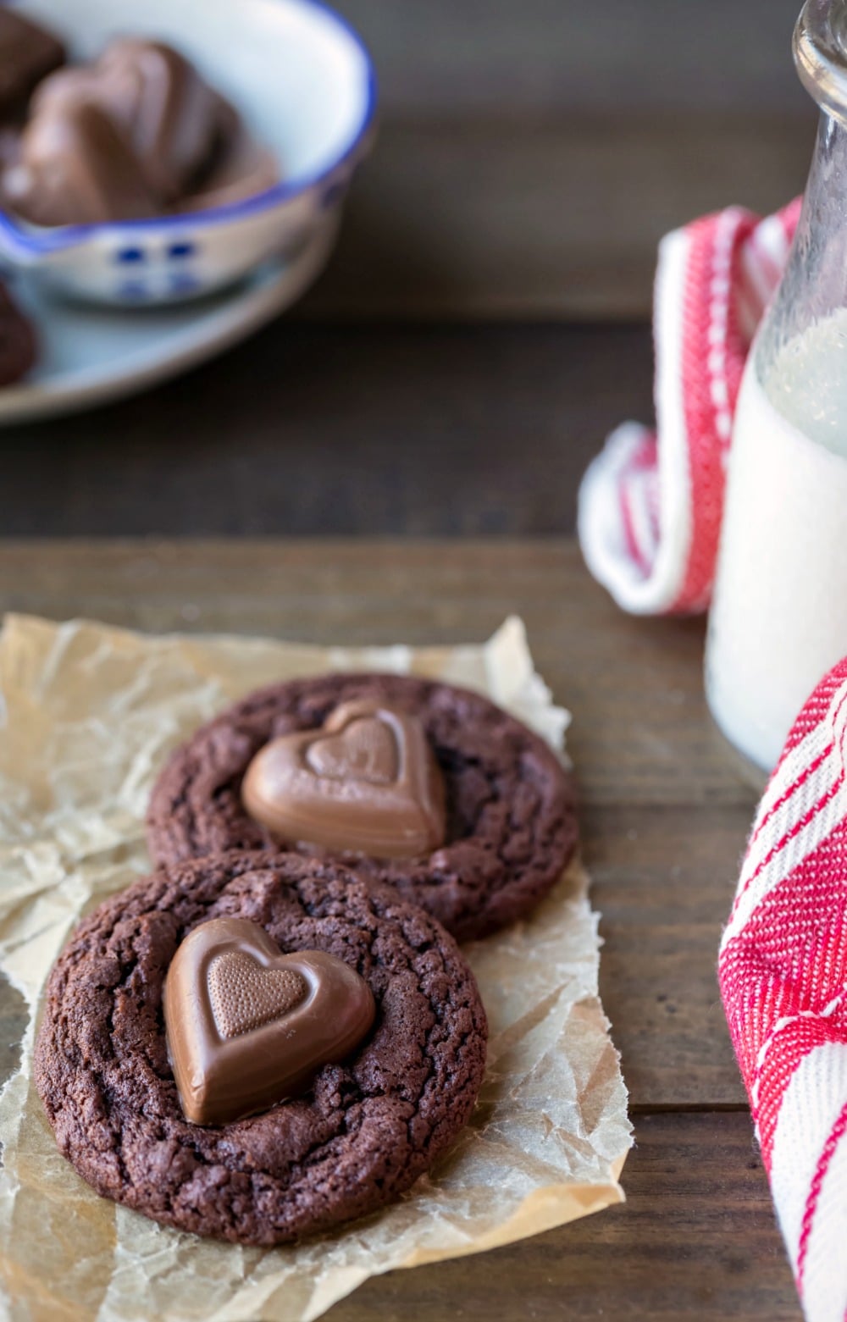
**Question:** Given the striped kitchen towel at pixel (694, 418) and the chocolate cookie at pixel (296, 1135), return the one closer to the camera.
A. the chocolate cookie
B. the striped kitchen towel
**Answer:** A

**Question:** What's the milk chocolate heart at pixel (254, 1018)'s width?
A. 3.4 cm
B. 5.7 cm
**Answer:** A

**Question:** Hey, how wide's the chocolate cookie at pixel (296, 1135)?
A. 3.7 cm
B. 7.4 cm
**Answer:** B

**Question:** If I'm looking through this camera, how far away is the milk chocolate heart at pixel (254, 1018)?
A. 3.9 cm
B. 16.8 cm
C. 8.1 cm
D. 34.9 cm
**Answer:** D

